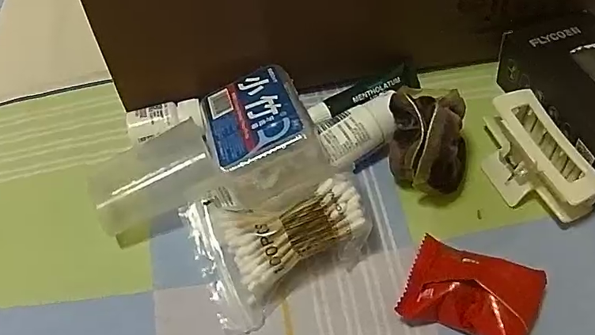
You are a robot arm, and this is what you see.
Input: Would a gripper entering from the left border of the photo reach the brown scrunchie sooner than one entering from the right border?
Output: no
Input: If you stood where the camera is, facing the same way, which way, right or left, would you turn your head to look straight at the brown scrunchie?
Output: right
